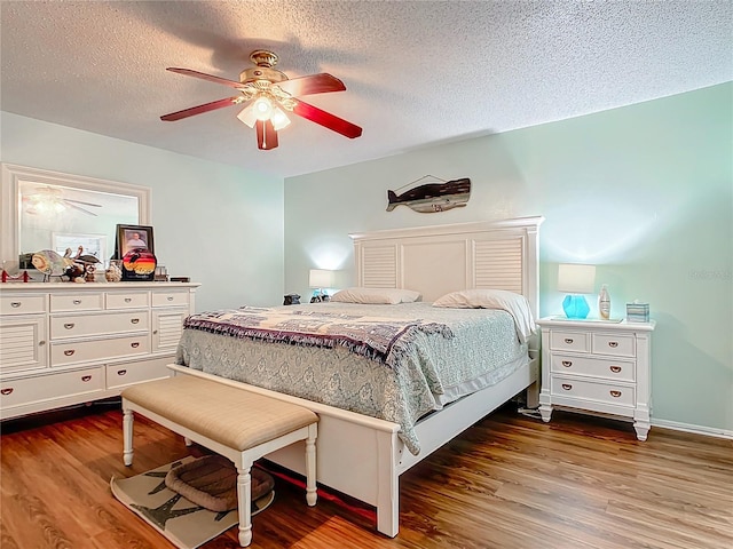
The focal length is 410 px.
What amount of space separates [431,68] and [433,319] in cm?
156

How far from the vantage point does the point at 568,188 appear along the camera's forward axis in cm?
341

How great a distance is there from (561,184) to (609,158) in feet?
1.26

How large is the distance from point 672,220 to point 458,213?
1.70m

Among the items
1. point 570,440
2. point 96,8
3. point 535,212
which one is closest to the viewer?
point 96,8

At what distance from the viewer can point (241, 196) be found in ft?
16.5

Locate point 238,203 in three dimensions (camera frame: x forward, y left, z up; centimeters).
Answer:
(498, 155, 87)

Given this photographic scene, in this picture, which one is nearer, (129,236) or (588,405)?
(588,405)

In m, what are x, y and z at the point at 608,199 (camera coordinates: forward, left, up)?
(3.23, -1.91, 0.59)

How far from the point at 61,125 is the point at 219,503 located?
3453 mm

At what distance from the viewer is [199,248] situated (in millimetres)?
4574

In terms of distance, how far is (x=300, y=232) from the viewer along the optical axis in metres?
5.38

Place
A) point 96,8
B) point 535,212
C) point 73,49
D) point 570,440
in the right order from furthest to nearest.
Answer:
1. point 535,212
2. point 570,440
3. point 73,49
4. point 96,8

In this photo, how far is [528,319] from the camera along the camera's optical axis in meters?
3.27

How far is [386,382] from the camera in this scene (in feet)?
5.90

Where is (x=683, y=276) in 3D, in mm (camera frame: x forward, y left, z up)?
(2951, -2280, -12)

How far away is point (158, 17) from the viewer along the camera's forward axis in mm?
2045

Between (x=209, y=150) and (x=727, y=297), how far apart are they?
15.1 ft

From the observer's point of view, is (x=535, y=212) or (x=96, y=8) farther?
(x=535, y=212)

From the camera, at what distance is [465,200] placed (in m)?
3.99

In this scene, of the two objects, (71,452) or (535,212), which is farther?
(535,212)

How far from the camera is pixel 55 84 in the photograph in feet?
9.07

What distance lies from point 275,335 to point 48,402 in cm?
212
